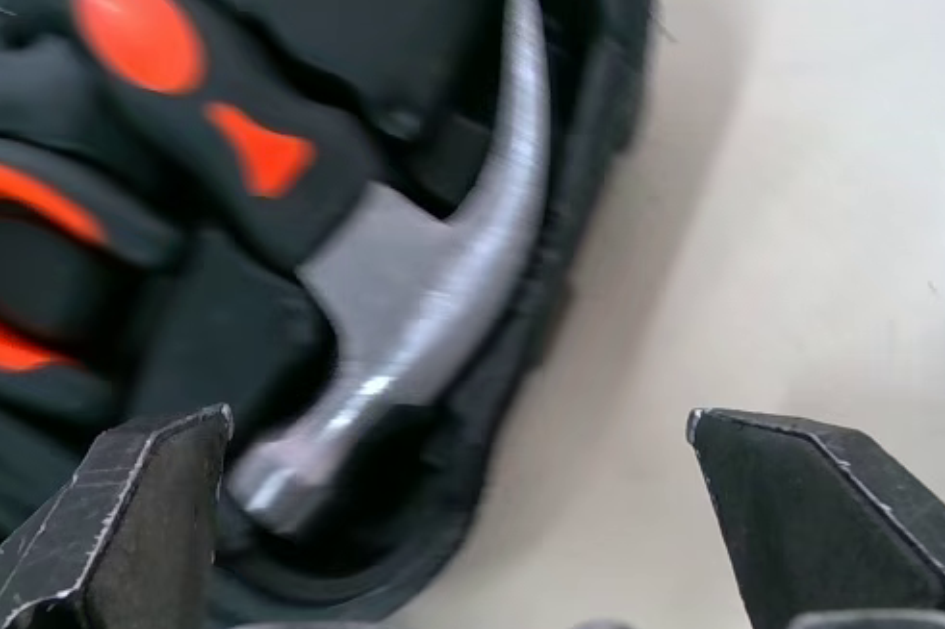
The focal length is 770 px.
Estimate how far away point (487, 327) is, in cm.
12.7
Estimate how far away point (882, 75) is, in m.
0.122
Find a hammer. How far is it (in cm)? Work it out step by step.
Location: (410, 297)
Edges: (243, 506), (549, 90)
Size in the image = sqrt((549 - 243)^2 + (506 - 90)^2) = 516 px
Actual size ≈ 8.7 cm
Distance = focal length * actual size / size in the image = 770 * 8.7 / 516 = 13.0 cm
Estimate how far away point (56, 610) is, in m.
0.057
